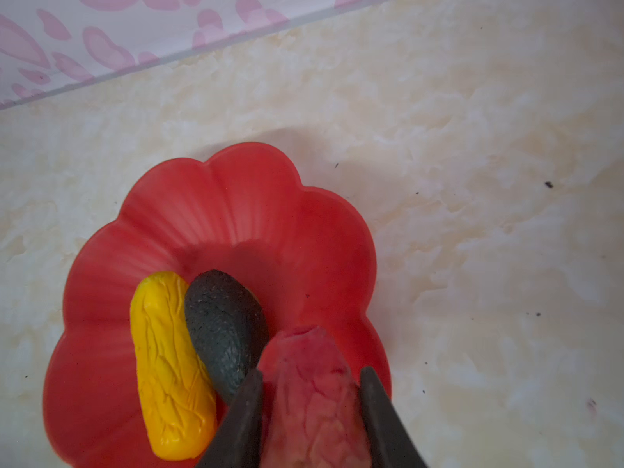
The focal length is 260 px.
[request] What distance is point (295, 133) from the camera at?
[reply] 255 millimeters, roughly.
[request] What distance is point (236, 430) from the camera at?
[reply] 67 millimeters, roughly.
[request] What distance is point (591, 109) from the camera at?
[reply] 195 millimeters, roughly.
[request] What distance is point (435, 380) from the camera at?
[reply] 174 millimeters, roughly.
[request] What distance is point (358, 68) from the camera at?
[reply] 258 millimeters, roughly.
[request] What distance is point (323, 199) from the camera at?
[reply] 173 millimeters, roughly.
